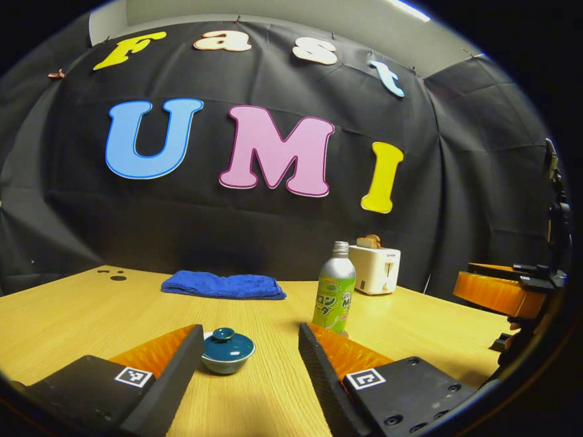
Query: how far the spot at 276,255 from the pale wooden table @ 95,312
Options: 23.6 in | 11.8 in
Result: 23.6 in
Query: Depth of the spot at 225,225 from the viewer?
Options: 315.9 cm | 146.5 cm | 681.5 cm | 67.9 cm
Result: 67.9 cm
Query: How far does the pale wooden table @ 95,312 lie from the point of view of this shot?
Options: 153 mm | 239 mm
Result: 239 mm
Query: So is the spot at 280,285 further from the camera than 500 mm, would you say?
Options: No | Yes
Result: Yes
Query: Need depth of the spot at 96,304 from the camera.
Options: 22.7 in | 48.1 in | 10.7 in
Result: 10.7 in
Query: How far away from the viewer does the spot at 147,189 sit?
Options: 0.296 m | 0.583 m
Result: 0.583 m
